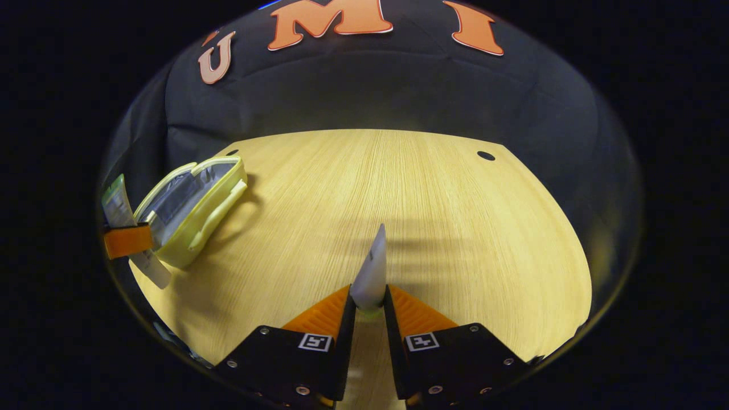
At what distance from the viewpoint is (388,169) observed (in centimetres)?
36.2

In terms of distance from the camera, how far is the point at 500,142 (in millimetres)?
465

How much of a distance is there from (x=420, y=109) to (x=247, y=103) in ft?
1.98

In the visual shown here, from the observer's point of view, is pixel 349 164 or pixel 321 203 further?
pixel 349 164

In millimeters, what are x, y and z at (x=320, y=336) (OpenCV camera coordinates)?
(-22, 71, 69)

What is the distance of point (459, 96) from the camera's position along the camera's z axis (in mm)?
375

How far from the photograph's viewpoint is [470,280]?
7.09 inches

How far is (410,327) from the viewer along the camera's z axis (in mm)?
82

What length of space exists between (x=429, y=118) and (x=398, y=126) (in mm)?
101

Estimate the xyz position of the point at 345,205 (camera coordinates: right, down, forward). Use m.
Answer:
(-0.029, -0.009, 0.290)

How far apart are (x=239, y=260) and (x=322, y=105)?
530 mm

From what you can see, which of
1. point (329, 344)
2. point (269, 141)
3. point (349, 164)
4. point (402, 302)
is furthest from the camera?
point (269, 141)

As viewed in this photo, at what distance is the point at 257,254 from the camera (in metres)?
0.22

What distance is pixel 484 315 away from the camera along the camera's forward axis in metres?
0.14

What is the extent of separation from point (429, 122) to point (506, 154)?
27.6cm

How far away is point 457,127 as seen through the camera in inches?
18.67

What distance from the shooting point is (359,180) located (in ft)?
1.11

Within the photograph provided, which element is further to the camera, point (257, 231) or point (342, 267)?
point (257, 231)

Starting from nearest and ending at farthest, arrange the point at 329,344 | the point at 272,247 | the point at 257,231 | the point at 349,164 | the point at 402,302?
the point at 329,344 → the point at 402,302 → the point at 272,247 → the point at 257,231 → the point at 349,164

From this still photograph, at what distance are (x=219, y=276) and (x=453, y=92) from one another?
2.295ft

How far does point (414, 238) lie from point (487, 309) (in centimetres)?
14.7

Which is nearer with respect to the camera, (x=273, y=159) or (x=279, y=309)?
(x=279, y=309)

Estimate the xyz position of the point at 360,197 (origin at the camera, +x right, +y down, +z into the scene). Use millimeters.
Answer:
(-6, -25, 303)
